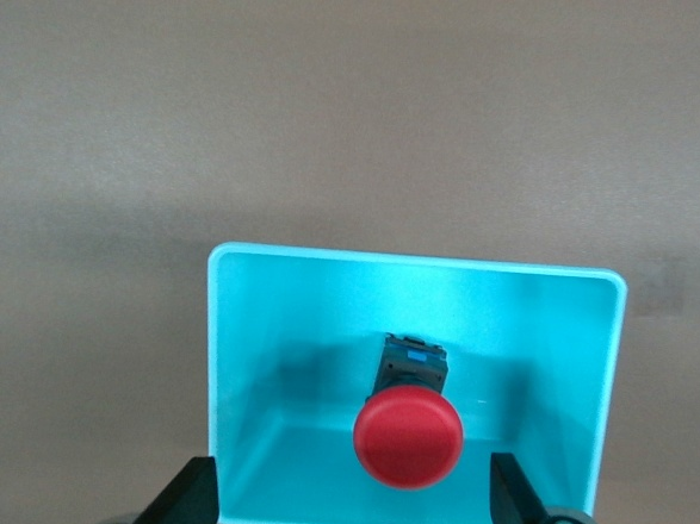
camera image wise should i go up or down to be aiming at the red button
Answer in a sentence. I'd say up.
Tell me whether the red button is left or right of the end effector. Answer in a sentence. I'm going with right.
